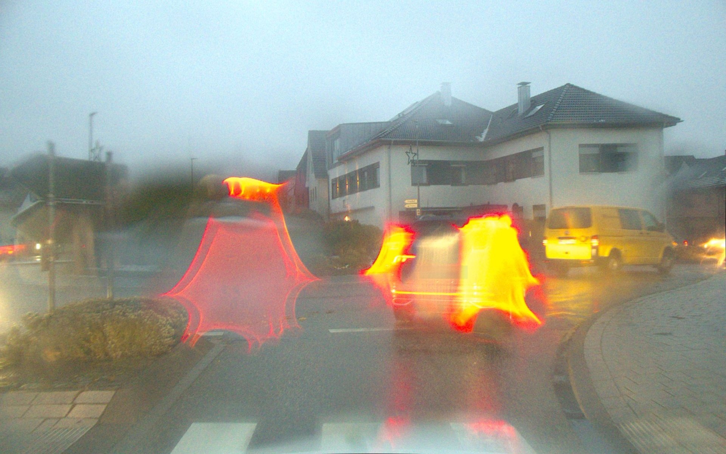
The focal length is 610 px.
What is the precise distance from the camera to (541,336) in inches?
335

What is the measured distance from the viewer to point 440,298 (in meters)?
8.49

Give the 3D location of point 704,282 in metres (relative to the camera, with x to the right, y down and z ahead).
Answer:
(7.22, 1.21, 13.15)

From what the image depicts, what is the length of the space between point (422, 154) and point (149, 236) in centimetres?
2649

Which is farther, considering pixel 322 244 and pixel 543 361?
pixel 322 244

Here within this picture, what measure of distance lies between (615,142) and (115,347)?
119 feet

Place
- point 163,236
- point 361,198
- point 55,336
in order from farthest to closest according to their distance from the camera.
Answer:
point 361,198 > point 163,236 > point 55,336

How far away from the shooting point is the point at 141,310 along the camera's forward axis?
6700 mm

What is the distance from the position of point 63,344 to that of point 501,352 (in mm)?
5028

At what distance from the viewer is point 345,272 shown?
57.5 ft

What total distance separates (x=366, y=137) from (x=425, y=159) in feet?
33.3

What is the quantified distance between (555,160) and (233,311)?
30094mm

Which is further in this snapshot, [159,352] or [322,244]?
[322,244]

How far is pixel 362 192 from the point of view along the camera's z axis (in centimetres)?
4700

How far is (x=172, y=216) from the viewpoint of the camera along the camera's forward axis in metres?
19.1

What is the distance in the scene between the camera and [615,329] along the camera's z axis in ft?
26.5

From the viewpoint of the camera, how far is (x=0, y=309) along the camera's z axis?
37.7 ft

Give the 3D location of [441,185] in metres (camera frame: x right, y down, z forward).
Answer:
(5.17, -2.59, 43.47)

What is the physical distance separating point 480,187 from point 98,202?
39.0m

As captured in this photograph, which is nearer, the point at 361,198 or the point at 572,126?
the point at 572,126

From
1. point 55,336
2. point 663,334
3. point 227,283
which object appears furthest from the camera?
point 227,283

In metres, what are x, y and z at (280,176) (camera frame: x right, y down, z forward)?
(-9.87, -5.01, 68.12)

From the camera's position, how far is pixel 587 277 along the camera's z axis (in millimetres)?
16602
